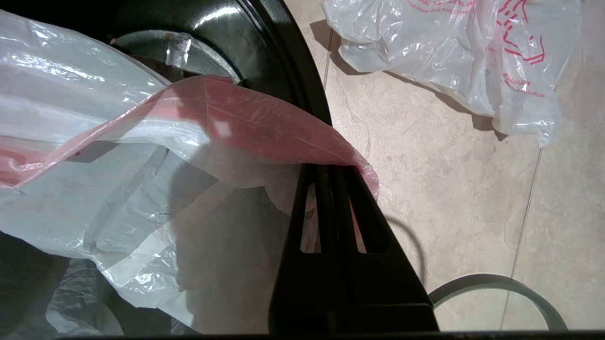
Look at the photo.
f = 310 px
Prompt: Please report the distance between the lens and the point at (415,97). (Unit: inches) Use a full sentence.
Response: The distance from the camera to the point at (415,97) is 15.4 in.

Prompt: Which is the more distant of the point at (350,45) and the point at (455,180)? Use a full sentence.
Response: Comparing the point at (350,45) with the point at (455,180), the object at greater depth is the point at (455,180).

Prompt: Which is nearest the camera out of the point at (405,66) and the point at (585,151)? Use a full sentence.
Response: Looking at the point at (405,66) and the point at (585,151), the camera sits closer to the point at (405,66).

Prompt: Give me the range from the camera to the point at (553,44). (Unit: inches) Use a full sentence.
Response: From the viewpoint of this photo, the point at (553,44) is 12.5 in away.

Prompt: How much distance separates the camera from the point at (522,241) in inches? Use a full sentence.
Response: The point at (522,241) appears at a camera distance of 16.6 in.

